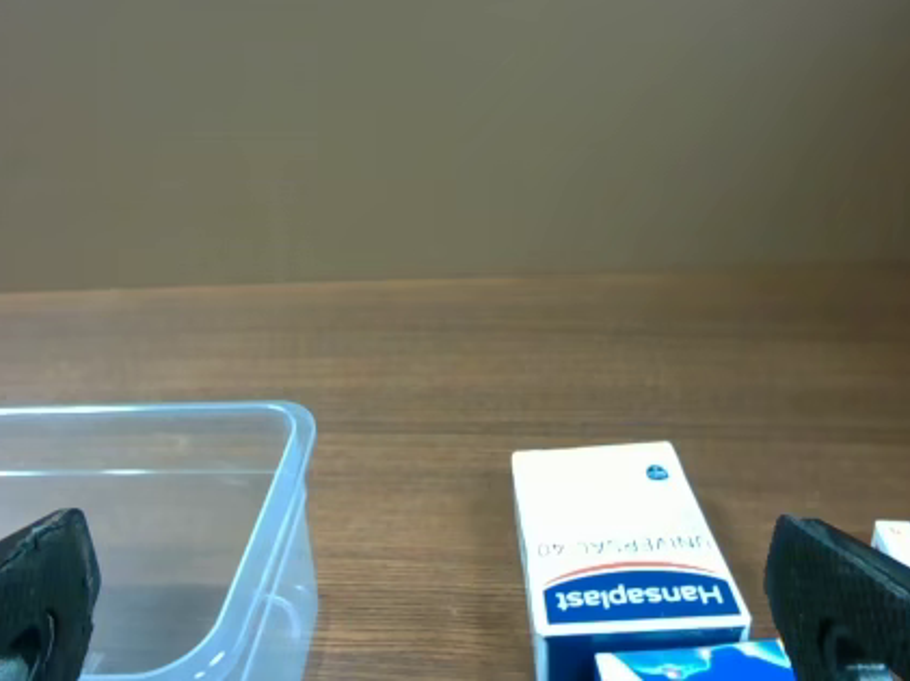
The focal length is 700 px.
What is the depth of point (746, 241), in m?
0.611
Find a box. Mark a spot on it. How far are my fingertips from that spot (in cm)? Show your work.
Where the fingertips would meet: at (448, 547), depth: about 9.5 cm
Box: at (625, 573), depth: about 27.9 cm
Forward = object depth - fingertip depth = 27.9 - 9.5 = 18.4 cm
Right of the fingertips: about 7.1 cm
Down from the fingertips: about 7.9 cm
Straight-line distance = sqrt(forward^2 + right^2 + down^2) = sqrt(18.4^2 + 7.1^2 + 7.9^2) = 21.2 cm
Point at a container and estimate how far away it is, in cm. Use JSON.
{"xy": [180, 474], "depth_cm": 30.4}
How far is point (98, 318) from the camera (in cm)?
61.3
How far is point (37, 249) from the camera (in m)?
0.650
